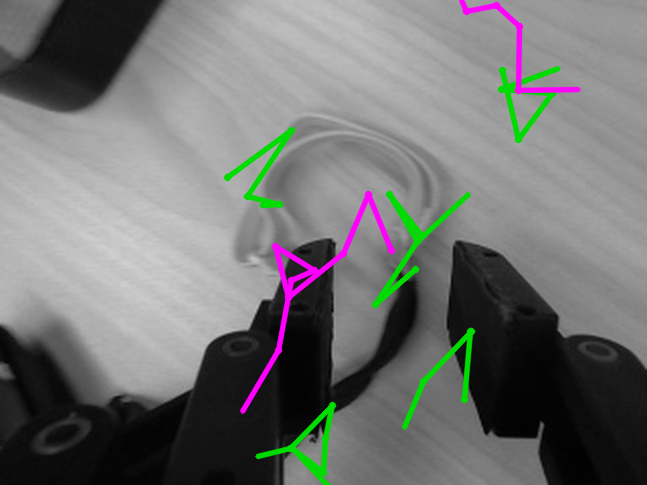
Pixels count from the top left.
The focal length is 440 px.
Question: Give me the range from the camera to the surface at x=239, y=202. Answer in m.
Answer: 0.141 m

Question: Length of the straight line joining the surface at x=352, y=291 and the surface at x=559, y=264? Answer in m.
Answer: 0.062 m

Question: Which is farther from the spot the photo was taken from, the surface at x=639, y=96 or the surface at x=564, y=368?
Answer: the surface at x=639, y=96

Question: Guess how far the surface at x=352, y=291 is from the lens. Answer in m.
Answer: 0.135 m

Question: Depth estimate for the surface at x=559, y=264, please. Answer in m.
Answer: 0.125 m

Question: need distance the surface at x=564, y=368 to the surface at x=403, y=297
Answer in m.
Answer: 0.068 m

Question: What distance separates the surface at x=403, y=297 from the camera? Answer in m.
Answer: 0.131 m

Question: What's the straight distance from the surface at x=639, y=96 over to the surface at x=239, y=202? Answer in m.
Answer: 0.123 m

